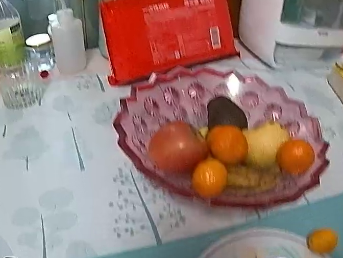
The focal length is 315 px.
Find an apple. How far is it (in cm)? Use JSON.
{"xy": [176, 147], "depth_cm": 34.0}
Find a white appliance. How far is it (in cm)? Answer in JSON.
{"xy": [296, 4], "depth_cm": 49.5}
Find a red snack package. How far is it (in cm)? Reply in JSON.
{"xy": [169, 35], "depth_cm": 52.6}
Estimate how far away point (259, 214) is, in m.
0.366
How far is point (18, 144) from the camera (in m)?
0.456
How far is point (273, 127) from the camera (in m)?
0.361
